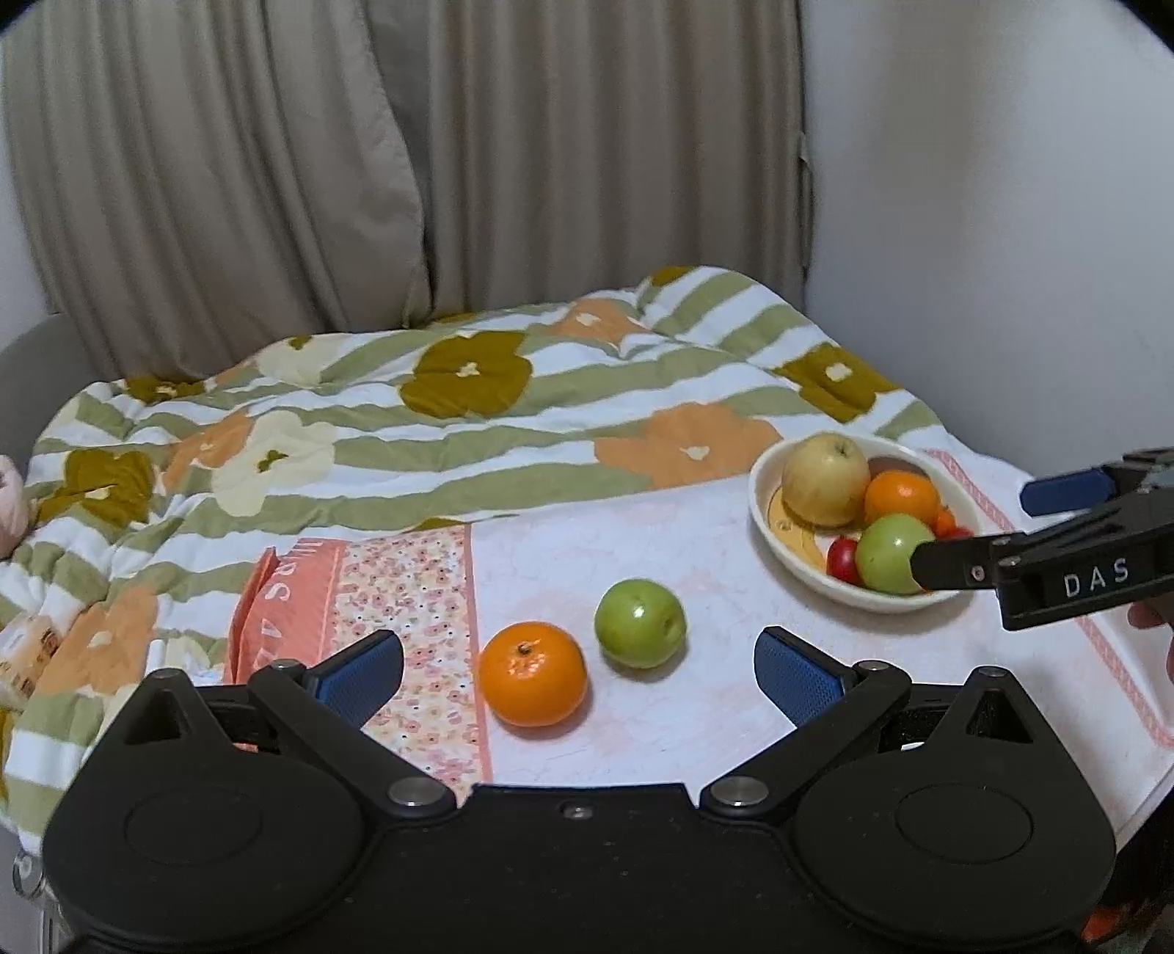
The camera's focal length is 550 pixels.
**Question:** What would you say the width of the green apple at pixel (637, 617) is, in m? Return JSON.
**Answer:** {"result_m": 0.054}

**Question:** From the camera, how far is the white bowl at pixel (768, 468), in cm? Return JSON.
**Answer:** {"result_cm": 42.2}

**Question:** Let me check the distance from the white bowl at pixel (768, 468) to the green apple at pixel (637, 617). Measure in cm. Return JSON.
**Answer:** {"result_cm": 19.3}

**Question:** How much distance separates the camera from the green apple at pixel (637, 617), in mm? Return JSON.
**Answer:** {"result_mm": 302}

